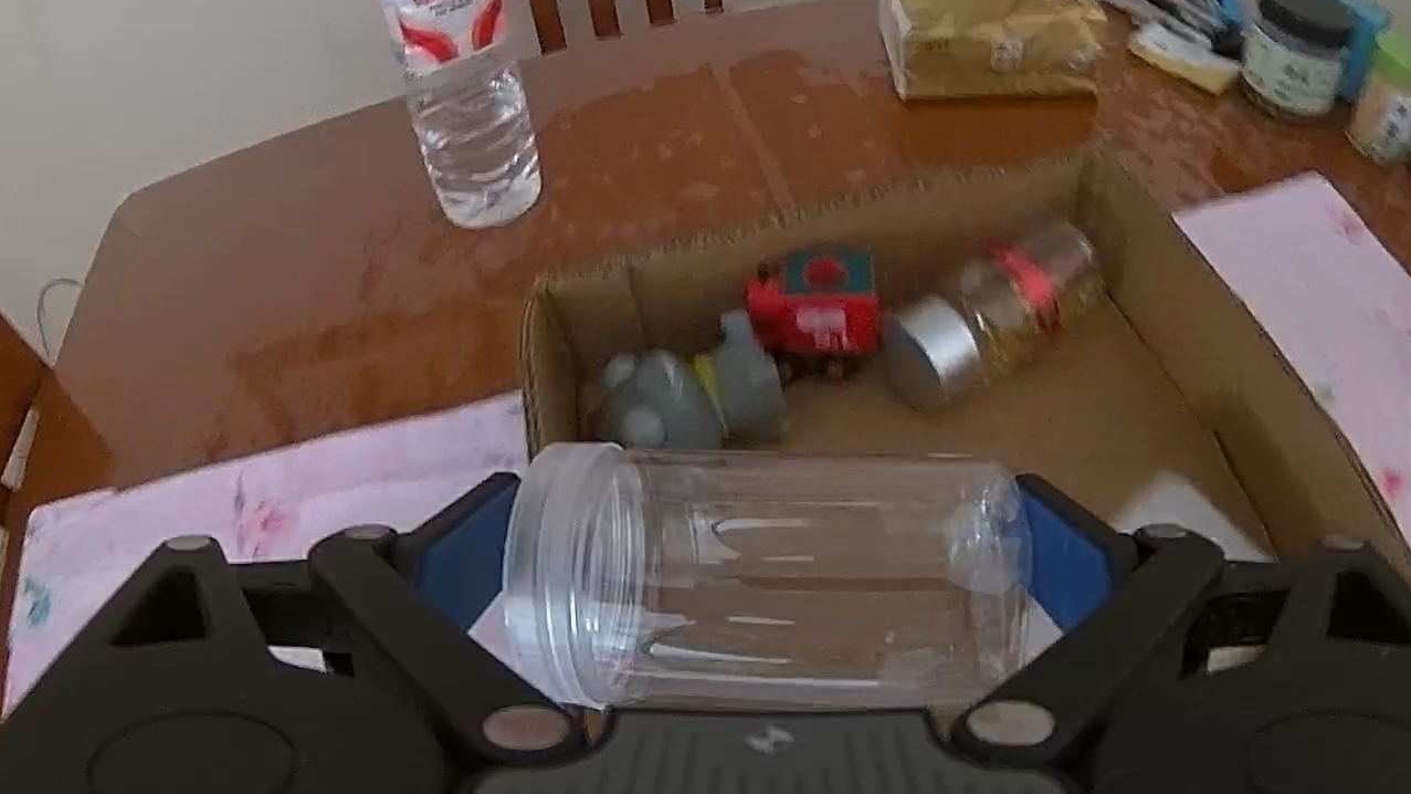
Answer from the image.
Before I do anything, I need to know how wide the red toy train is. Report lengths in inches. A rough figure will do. 2 inches wide.
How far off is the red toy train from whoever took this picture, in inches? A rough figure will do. 12 inches.
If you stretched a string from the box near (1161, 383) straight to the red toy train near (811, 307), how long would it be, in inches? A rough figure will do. Approximately 6 inches.
